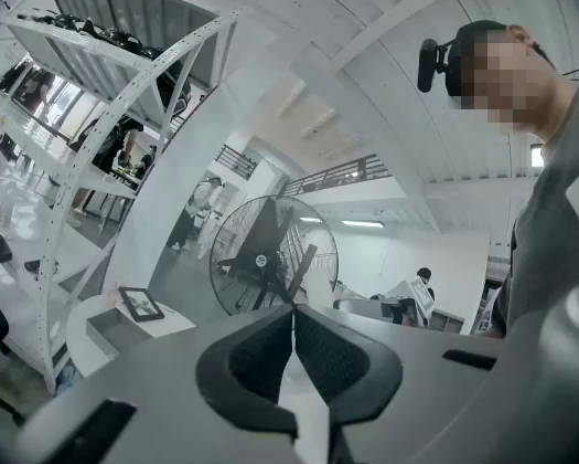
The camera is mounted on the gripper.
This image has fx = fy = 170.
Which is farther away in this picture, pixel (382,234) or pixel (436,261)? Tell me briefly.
Pixel (382,234) is further away.
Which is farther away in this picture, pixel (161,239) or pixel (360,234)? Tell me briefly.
Pixel (360,234) is further away.
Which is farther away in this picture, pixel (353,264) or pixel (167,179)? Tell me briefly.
Pixel (353,264) is further away.
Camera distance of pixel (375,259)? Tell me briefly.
3.30 m, roughly.
